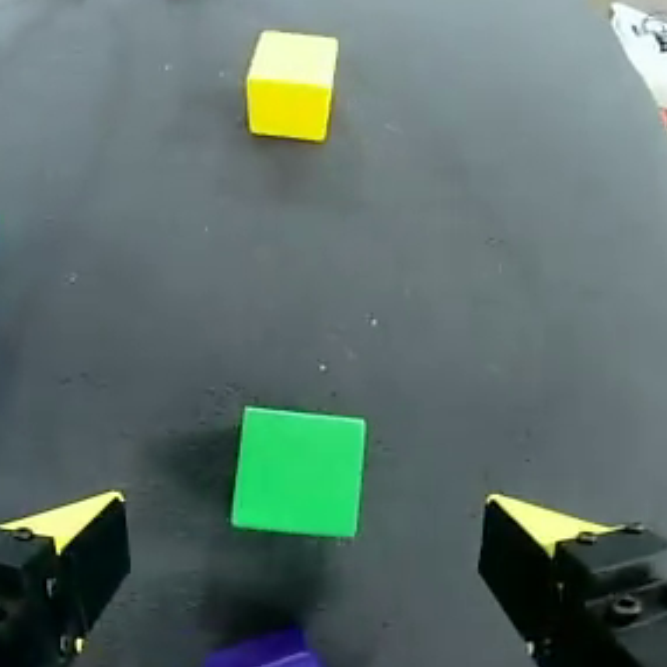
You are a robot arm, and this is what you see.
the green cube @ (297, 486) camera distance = 11.4 cm
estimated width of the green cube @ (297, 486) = 2.9 cm
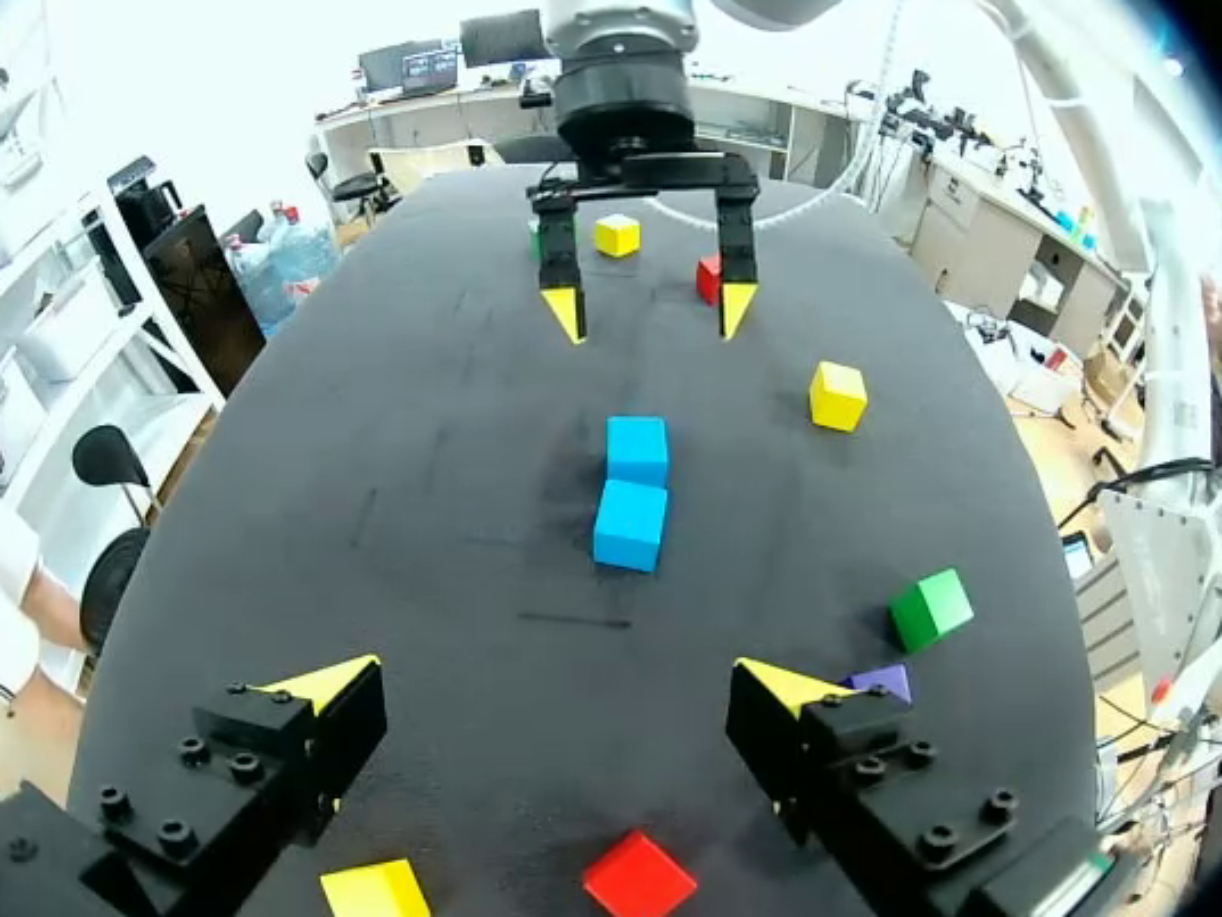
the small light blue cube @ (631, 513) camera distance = 21.6 cm
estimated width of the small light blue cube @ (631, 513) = 2.9 cm
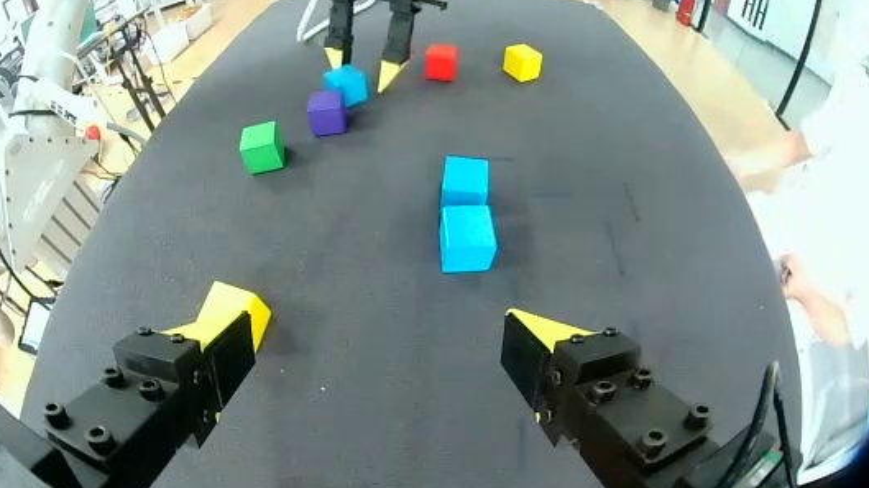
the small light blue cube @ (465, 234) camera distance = 19.6 cm
